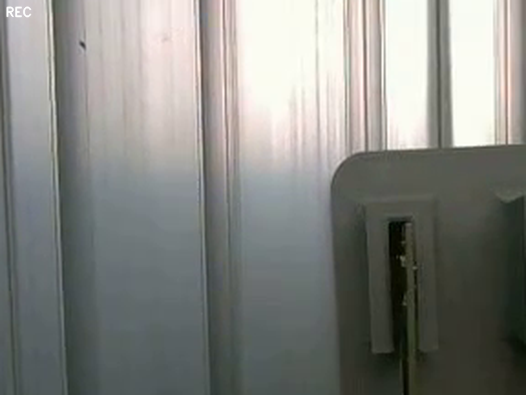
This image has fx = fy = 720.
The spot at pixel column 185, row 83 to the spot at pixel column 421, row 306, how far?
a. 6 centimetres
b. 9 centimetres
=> b. 9 centimetres
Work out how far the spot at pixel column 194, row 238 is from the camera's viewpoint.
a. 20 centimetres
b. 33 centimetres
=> a. 20 centimetres
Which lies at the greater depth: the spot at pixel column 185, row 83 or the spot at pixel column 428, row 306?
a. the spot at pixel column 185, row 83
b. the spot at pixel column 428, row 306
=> a. the spot at pixel column 185, row 83
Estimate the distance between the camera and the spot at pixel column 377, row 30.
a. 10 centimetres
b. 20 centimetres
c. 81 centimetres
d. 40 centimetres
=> b. 20 centimetres
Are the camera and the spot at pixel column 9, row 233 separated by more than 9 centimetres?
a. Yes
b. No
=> a. Yes
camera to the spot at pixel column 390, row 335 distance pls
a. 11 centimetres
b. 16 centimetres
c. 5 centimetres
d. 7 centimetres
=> b. 16 centimetres
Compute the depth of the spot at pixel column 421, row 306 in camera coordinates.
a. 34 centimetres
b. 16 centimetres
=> b. 16 centimetres
